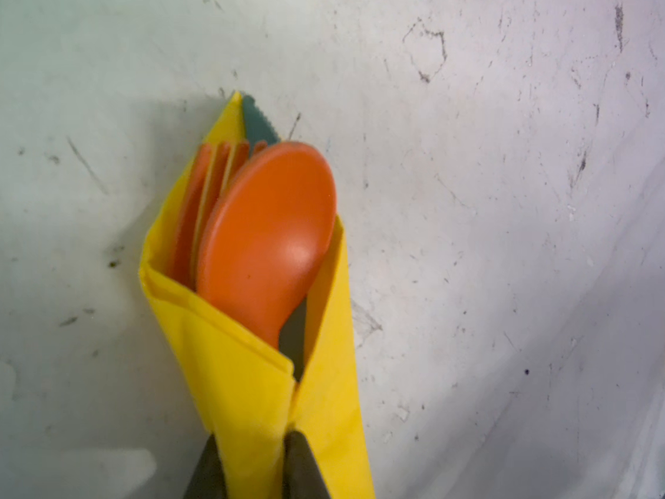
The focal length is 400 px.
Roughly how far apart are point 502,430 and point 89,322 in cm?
18.3

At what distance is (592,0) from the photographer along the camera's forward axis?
0.259 metres

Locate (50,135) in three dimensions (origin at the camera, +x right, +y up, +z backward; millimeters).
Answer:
(-55, 21, -68)

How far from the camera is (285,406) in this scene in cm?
8.2

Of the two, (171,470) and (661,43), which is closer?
(171,470)

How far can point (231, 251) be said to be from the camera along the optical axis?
0.249ft

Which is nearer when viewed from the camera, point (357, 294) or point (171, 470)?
point (171, 470)

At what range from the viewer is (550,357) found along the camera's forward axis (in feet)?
0.752

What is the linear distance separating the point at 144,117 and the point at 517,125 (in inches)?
6.81

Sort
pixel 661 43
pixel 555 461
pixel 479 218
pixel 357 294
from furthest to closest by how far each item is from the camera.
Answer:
pixel 661 43 > pixel 555 461 > pixel 479 218 > pixel 357 294

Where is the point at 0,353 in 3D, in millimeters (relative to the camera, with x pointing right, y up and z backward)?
(-62, -18, -65)

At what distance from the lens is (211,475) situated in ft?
0.253

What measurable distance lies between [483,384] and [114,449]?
15.0cm

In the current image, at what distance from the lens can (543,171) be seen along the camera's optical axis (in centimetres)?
21.9

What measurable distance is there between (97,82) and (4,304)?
0.045 metres

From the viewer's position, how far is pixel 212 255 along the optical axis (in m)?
0.073

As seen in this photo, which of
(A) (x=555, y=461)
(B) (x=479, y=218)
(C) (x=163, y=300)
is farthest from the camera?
(A) (x=555, y=461)

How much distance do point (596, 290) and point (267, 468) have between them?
255 millimetres

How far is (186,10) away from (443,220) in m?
0.113

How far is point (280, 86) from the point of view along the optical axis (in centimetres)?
10.6

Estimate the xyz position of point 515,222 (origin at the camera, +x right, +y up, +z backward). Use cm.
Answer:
(8.0, 1.2, -20.0)

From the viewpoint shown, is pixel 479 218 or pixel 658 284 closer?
pixel 479 218

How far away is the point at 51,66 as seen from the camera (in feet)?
0.223
